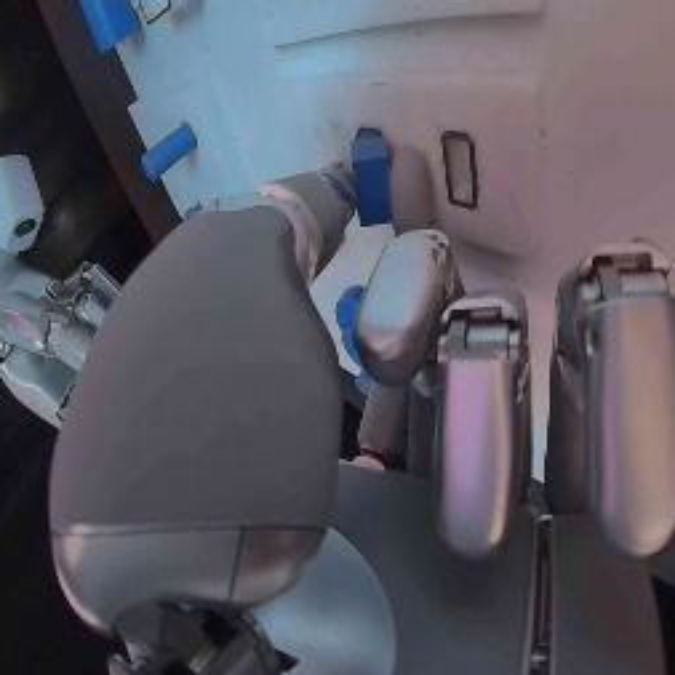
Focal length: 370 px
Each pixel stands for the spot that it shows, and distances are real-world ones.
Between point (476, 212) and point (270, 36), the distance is 4.0 inches.
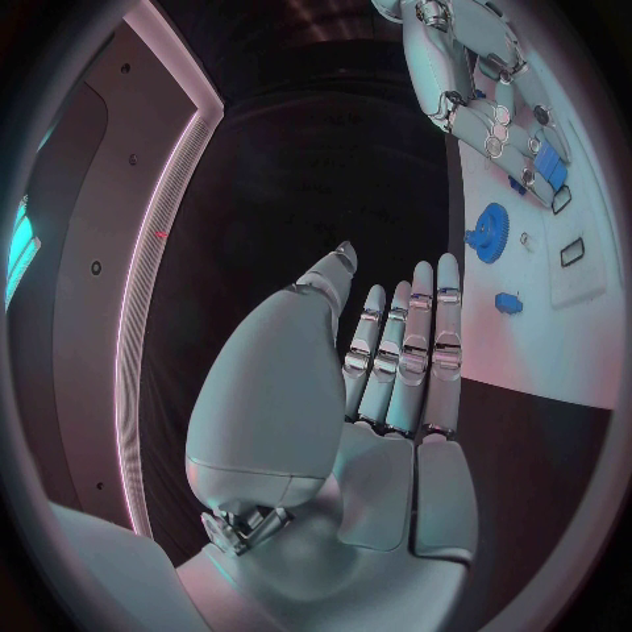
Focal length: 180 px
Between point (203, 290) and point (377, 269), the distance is 34.8 inches.
